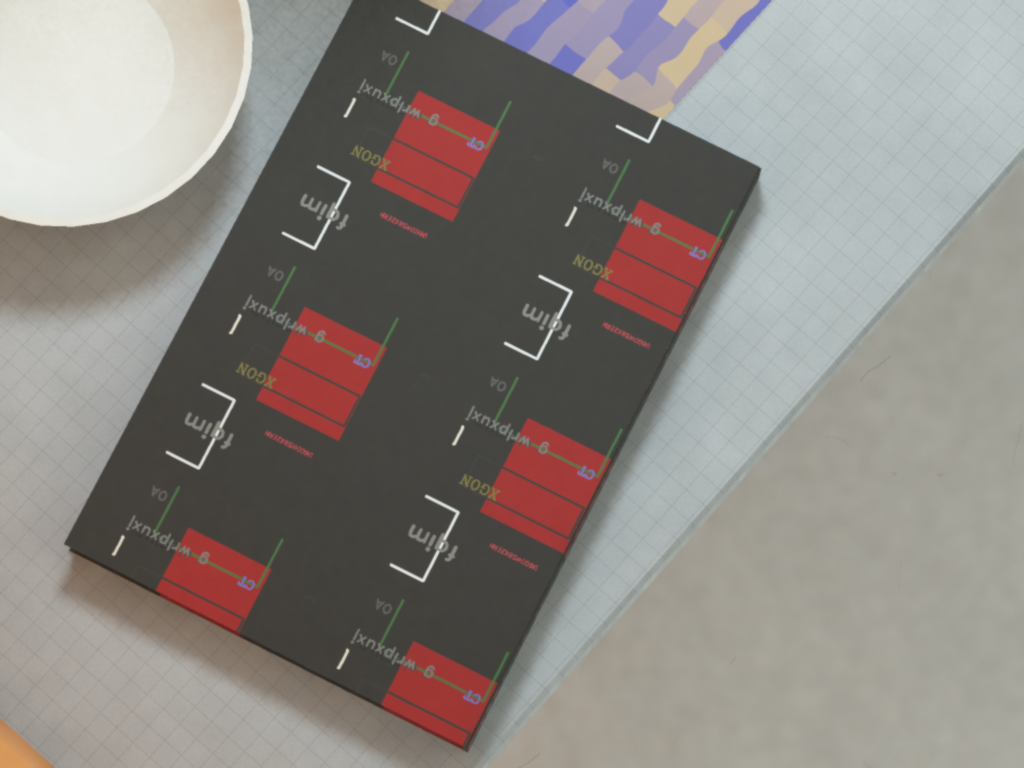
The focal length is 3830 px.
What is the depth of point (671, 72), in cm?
148.9
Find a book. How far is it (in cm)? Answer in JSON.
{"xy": [414, 363], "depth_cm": 145.0}
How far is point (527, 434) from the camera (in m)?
1.445
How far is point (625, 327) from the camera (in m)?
1.453
